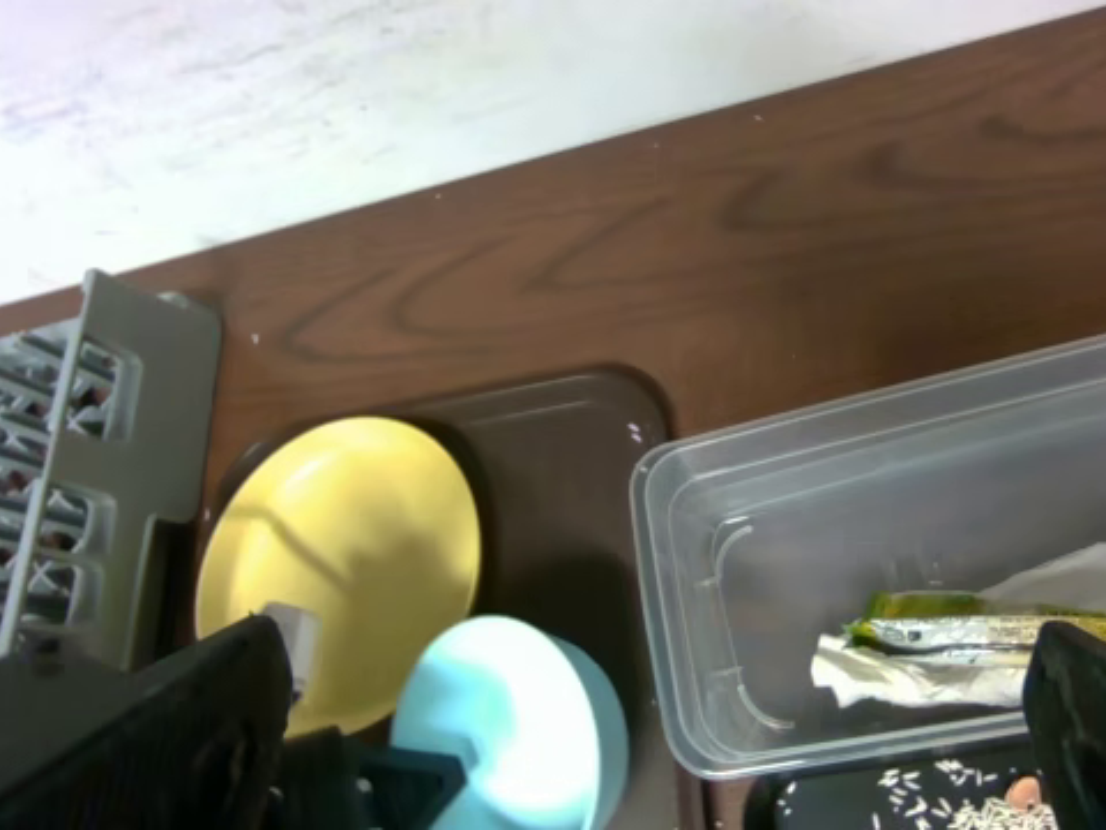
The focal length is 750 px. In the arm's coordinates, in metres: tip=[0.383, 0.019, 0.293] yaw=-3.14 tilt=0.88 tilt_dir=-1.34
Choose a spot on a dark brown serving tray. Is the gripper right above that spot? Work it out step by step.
Dark brown serving tray: pixel (544, 439)
Spot straight below the gripper: (809, 731)
Gap right in the image ≈ -0.144 m
Gap up in the image ≈ 0.161 m
Image right, in the arm's axes = (cos(yaw), sin(yaw)) = (cos(-3.14), sin(-3.14)) = (-1.000, -0.002)
Image up, in the arm's axes = (-sin(yaw), cos(yaw)) = (0.002, -1.000)
Move = gap right × image right + gap up × image up = -0.144 × (-1.000, -0.002) + 0.161 × (0.002, -1.000) = (0.144, -0.161) m
New position = tip + move = (0.383, 0.019) + (0.144, -0.161) = (0.527, -0.142) m
Length of the move = √(0.144² + (-0.161)²) = 0.216 m
Lined up (within 0.02 m)? 0.216 ≥ 0.02, so no
